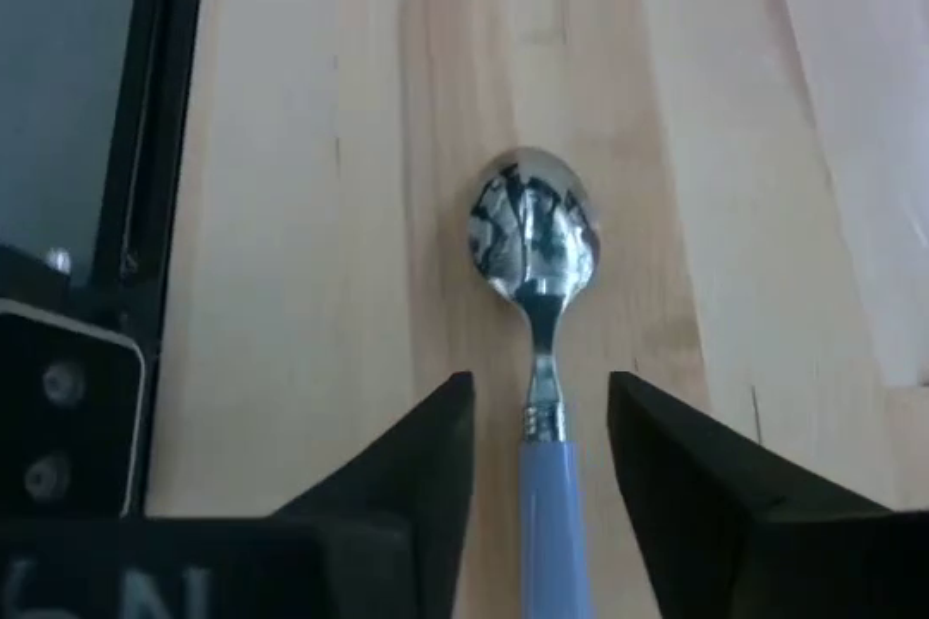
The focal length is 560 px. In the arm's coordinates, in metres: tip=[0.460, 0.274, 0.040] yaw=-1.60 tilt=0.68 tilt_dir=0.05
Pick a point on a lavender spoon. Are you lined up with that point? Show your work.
Lavender spoon: pixel (539, 344)
Going straight down, the gripper lands at: (552, 410)
Gap right in the image ~ -0.002 m
Gap up in the image ~ 0.015 m
Image right, in the arm's axes = (cos(yaw), sin(yaw)) = (cos(-1.60), sin(-1.60)) = (-0.029, -1.000)
Image up, in the arm's axes = (-sin(yaw), cos(yaw)) = (1.000, -0.029)
Move = gap right * image right + gap up * image up = -0.002 * (-0.029, -1.000) + 0.015 * (1.000, -0.029) = (0.015, 0.002) m
Target = tip + move = (0.460, 0.274) + (0.015, 0.002) = (0.475, 0.276) m
Distance to move = sqrt(0.015**2 + 0.002**2) = 0.015 m
Lined up (within 0.02 m)? 0.015 < 0.02, so yes
